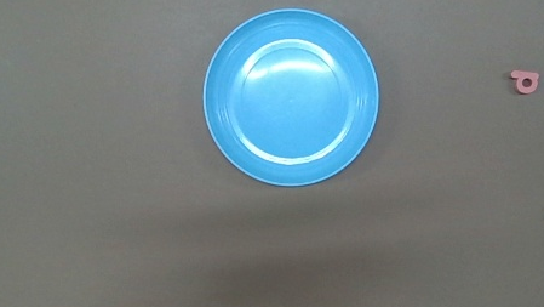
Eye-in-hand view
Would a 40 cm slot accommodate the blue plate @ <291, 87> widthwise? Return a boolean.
True
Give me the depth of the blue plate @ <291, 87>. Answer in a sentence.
The depth of the blue plate @ <291, 87> is 54.4 cm.
